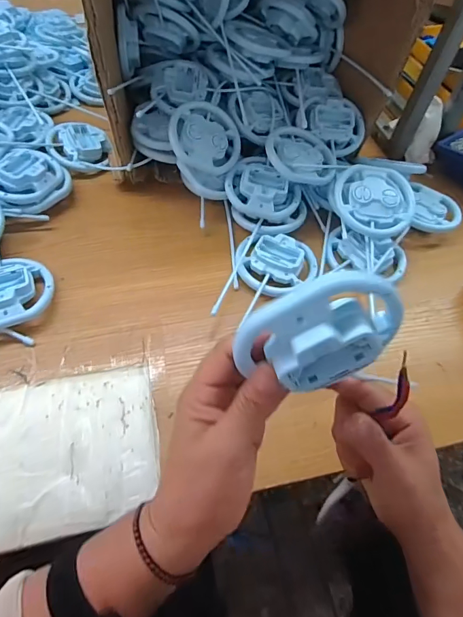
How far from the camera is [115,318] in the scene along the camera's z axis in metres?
0.486

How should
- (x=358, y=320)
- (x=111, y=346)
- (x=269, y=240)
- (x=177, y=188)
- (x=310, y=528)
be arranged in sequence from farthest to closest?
(x=310, y=528), (x=177, y=188), (x=269, y=240), (x=111, y=346), (x=358, y=320)

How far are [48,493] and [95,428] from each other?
0.061 metres

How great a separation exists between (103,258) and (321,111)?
377 millimetres

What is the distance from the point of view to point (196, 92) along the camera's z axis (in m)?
0.529

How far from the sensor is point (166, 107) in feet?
1.750

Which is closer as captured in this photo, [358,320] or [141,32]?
[358,320]

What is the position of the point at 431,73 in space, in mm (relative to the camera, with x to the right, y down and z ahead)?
(287, -338, 537)

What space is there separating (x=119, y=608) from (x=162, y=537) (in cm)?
4.6

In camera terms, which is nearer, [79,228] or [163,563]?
[163,563]

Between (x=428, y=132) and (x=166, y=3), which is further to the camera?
(x=428, y=132)

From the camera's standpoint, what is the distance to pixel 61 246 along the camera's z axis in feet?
1.723

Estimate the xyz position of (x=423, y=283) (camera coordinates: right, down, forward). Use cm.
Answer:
(27.7, -4.2, 59.5)

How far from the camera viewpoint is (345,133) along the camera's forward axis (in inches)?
22.37

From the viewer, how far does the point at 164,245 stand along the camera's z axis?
0.548 meters

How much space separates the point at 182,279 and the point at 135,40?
356 millimetres

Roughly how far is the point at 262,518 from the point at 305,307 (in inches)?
39.90

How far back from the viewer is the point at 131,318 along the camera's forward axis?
487 millimetres

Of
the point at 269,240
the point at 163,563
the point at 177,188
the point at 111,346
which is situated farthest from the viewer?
the point at 177,188

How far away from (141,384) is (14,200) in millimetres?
300

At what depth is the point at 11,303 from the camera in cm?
44.3

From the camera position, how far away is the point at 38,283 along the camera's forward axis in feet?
1.570

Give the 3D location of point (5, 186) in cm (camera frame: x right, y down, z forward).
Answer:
(-30.2, -16.5, 51.4)
